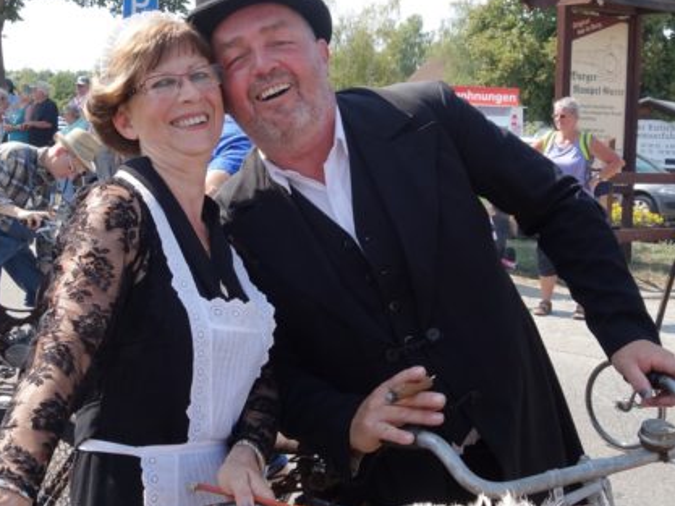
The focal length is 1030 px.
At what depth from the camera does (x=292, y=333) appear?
2.27 metres

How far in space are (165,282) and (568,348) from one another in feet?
21.3

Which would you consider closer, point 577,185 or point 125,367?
point 125,367

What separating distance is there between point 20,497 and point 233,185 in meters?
0.97

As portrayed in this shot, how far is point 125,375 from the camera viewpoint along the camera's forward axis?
194 cm

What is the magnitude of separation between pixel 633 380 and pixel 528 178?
52 centimetres

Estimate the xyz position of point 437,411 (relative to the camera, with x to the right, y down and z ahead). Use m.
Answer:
(0.19, 0.30, 1.99)

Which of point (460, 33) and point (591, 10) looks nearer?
point (591, 10)

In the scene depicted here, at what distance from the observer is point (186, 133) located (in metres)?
2.07

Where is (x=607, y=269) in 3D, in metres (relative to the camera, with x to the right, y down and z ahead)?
(0.62, 0.04, 2.39)

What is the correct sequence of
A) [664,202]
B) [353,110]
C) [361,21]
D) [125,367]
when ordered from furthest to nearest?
[361,21] > [664,202] > [353,110] > [125,367]

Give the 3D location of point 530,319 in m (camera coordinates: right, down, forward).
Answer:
(0.47, 0.16, 2.54)

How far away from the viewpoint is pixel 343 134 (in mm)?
2339

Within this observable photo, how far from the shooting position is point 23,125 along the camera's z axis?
43.5 feet

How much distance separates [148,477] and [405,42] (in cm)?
4325

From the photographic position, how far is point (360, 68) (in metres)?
39.5

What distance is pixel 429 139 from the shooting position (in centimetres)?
235

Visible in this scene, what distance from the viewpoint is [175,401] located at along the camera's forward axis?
1.98 m

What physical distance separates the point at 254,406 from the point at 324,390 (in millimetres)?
163

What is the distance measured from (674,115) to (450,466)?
1386 inches

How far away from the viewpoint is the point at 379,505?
2.29 metres

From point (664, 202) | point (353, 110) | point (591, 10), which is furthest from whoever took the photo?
point (664, 202)

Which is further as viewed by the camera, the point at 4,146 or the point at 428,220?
the point at 4,146
